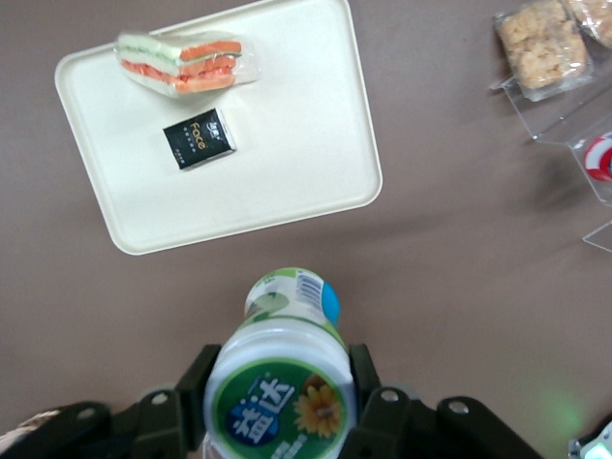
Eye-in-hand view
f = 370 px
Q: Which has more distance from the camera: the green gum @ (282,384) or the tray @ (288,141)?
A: The tray.
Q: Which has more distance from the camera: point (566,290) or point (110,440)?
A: Point (566,290).
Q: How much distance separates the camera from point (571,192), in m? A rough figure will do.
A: 0.47 m.
